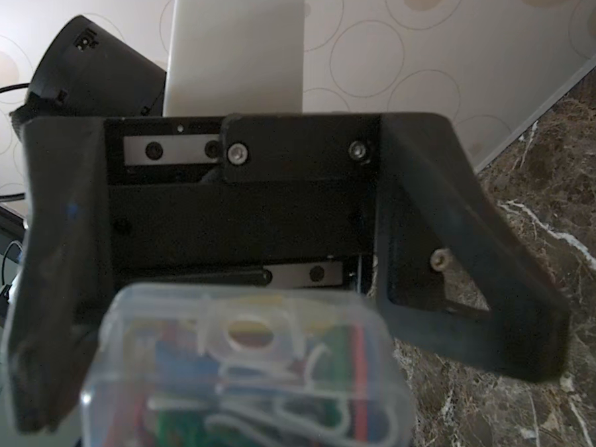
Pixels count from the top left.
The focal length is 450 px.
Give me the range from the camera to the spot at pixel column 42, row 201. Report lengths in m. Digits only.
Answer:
0.09
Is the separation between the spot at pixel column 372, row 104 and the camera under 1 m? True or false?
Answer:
true
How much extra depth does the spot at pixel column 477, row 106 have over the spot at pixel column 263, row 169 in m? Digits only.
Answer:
0.54
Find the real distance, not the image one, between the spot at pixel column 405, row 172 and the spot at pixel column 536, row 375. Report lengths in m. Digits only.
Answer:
0.06
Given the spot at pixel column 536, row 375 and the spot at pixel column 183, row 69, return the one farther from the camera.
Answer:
spot at pixel column 183, row 69
